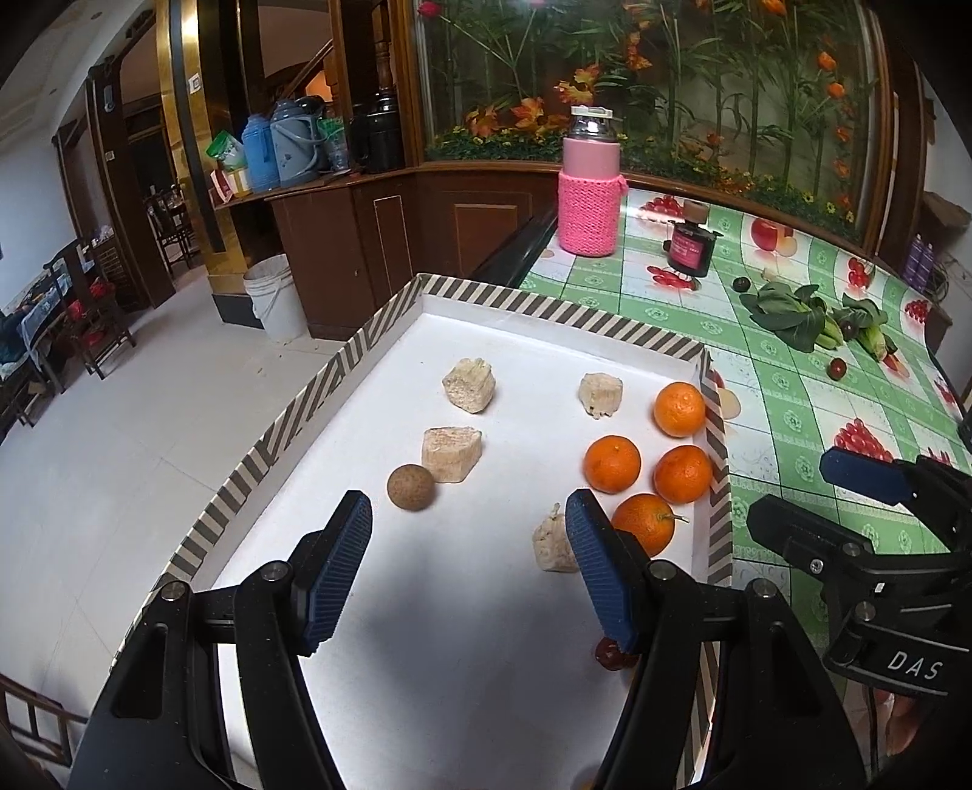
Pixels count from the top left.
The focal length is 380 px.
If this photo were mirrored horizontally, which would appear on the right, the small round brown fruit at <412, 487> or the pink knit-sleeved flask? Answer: The small round brown fruit
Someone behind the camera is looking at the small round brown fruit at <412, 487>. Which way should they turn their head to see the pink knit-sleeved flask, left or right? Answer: Right
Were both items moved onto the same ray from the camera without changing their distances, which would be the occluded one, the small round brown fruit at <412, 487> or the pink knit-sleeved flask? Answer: The pink knit-sleeved flask
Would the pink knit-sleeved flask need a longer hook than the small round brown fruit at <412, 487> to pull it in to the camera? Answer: Yes
